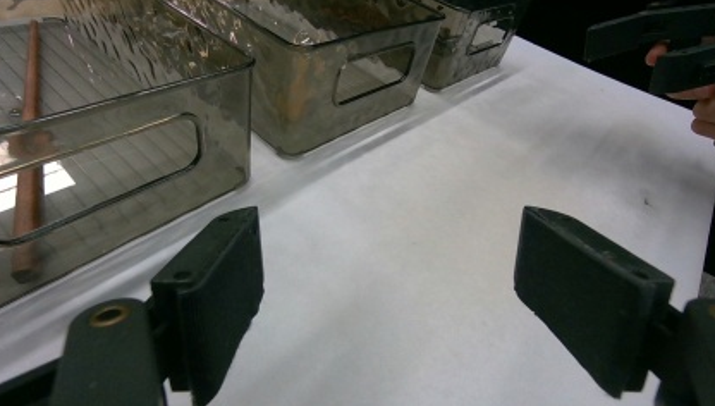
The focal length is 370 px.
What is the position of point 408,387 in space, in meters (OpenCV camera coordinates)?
(0.022, 0.079, 0.158)

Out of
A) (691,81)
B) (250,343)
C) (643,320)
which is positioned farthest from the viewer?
(691,81)

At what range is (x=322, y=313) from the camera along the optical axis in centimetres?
17.5

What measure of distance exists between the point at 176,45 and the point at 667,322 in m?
0.246

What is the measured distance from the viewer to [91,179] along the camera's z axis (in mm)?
193

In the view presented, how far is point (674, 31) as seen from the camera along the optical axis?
0.876ft

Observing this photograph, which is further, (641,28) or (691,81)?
(641,28)

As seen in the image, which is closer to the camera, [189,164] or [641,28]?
[189,164]

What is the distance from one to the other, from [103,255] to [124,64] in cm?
17.2

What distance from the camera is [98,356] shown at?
0.178 ft

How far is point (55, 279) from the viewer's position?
0.159 meters

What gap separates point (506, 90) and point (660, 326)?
0.382m

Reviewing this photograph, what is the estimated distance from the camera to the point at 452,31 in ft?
1.054

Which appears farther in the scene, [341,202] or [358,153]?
[358,153]

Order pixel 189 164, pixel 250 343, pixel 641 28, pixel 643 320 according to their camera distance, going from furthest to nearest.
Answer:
pixel 641 28, pixel 189 164, pixel 250 343, pixel 643 320

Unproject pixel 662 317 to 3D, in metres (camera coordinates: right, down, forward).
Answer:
(0.053, 0.020, 0.064)

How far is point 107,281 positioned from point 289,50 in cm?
14.1

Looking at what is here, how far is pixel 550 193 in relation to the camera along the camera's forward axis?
0.922ft

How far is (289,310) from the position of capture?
0.173 m

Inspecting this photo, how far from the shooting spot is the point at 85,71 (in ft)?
0.886

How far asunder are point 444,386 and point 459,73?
12.08 inches

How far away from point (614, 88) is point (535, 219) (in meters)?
0.506

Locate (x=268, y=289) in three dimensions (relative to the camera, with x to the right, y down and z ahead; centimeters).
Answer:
(-4.2, 4.1, 17.8)
